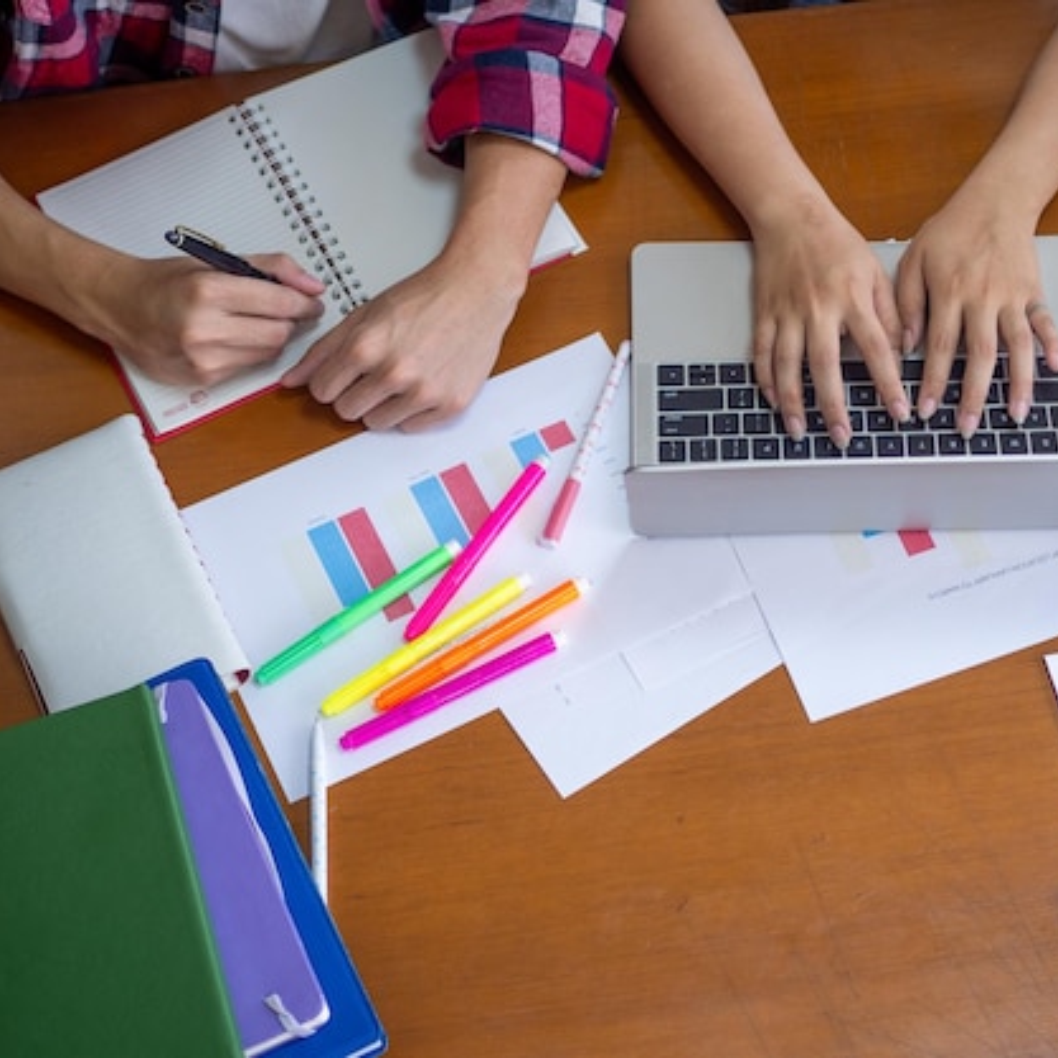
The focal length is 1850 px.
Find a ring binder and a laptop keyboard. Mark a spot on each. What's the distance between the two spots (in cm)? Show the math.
Ring binder: at (293, 199), depth ≈ 117.5 cm
Laptop keyboard: at (759, 432), depth ≈ 108.2 cm
Gap across the image ≈ 33.3 cm
Depth gap = 117.5 − 108.2 = 9.3 cm
Distance = √(gap across the image² + depth gap²) = √(33.3² + 9.3²) = 34.6 cm
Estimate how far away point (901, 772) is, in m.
1.04
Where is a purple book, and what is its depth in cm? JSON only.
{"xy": [239, 881], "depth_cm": 92.7}
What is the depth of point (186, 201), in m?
1.18
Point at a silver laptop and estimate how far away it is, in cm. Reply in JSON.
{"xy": [884, 460], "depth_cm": 101.7}
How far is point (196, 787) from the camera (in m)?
0.94
